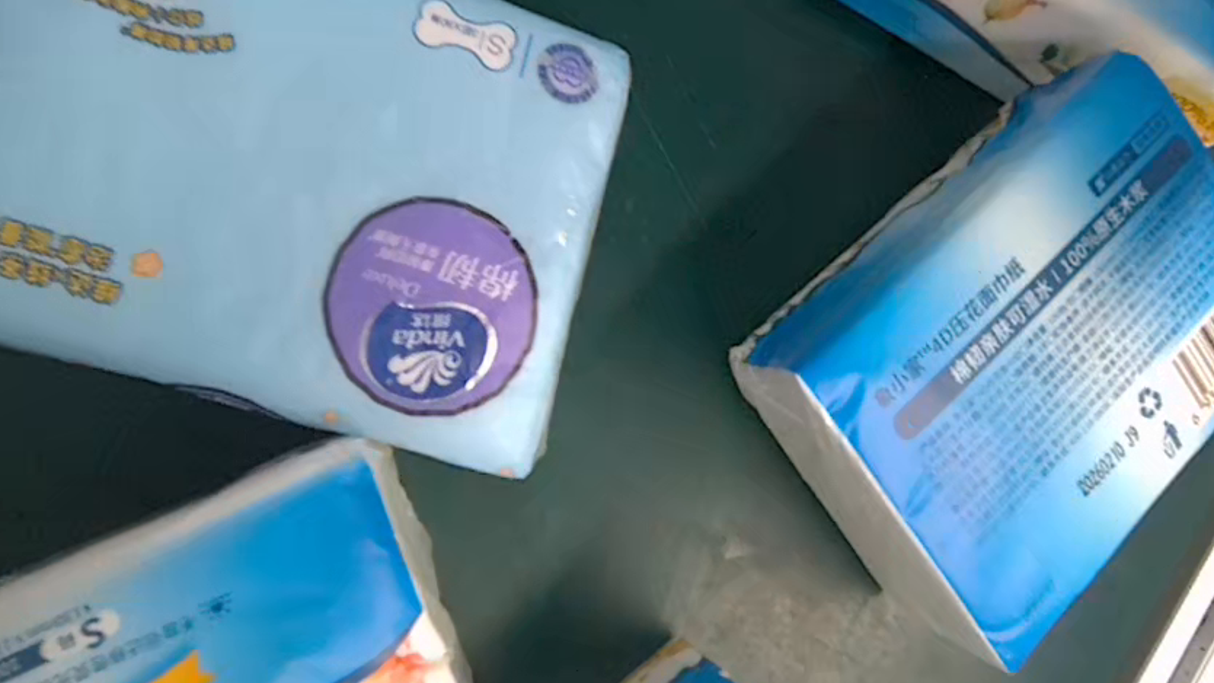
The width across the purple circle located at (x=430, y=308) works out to 4.4 cm.
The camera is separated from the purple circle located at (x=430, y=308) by 21.3 cm.
